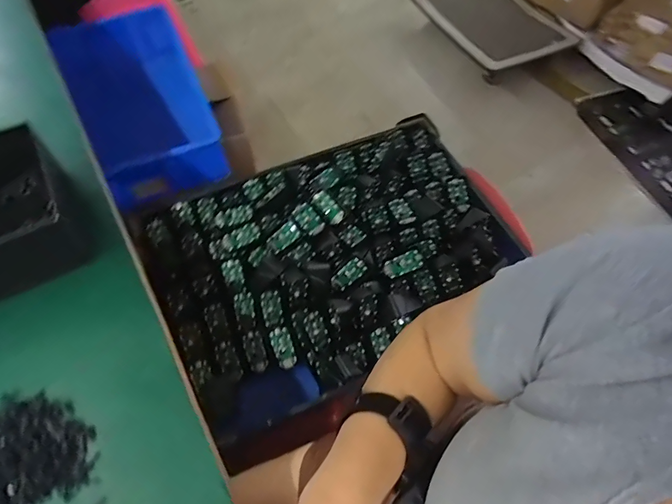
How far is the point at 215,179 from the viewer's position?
3.414 ft

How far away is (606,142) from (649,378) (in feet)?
5.199

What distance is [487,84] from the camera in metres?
1.626

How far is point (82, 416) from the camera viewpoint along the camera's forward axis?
1.368 ft

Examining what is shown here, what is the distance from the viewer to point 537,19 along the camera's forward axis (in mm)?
1663

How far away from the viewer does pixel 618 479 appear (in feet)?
0.568

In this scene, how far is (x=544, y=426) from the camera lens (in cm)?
21.3

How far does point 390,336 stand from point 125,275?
15.11 inches

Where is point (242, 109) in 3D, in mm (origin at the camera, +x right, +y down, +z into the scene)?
(-354, -540, 1595)

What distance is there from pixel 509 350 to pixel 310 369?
445mm

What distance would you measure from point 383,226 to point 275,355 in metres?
0.291

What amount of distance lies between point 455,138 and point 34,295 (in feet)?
4.390

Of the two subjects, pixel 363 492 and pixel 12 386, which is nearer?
pixel 363 492

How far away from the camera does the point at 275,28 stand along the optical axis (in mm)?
1771

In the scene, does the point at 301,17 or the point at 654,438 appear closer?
the point at 654,438

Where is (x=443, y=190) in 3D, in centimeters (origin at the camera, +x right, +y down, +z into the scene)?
(20.2, -11.5, 78.4)

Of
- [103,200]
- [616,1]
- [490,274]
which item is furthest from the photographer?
[616,1]

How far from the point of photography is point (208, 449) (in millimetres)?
404

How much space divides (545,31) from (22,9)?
5.494 feet

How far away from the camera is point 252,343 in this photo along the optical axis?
2.226 feet

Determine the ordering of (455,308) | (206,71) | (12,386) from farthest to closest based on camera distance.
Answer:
1. (206,71)
2. (12,386)
3. (455,308)

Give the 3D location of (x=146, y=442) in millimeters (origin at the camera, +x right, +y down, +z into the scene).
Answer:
(-184, 185, 406)

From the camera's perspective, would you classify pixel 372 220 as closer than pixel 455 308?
No
